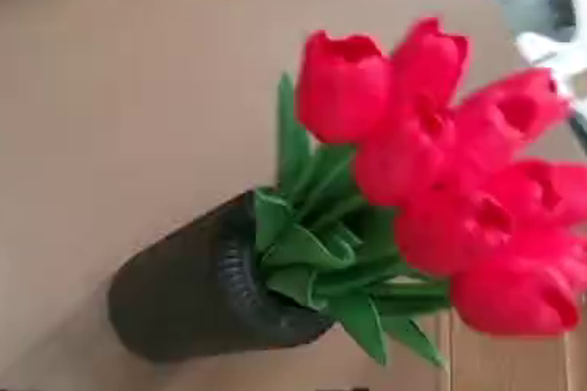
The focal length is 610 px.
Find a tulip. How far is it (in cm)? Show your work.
Location: (341, 95)
Edge pixels: (338, 143), (347, 38)
Size in pixels = sqrt((347 - 338)^2 + (143 - 38)^2) = 105 px
True size: about 3.9 cm
Distance from the camera = focal length * true size / size in pixels = 610 * 3.9 / 105 = 22.7 cm
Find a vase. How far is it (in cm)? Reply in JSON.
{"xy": [192, 299], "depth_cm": 35.8}
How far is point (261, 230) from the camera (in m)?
0.312
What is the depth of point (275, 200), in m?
0.296
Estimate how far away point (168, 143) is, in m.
0.552
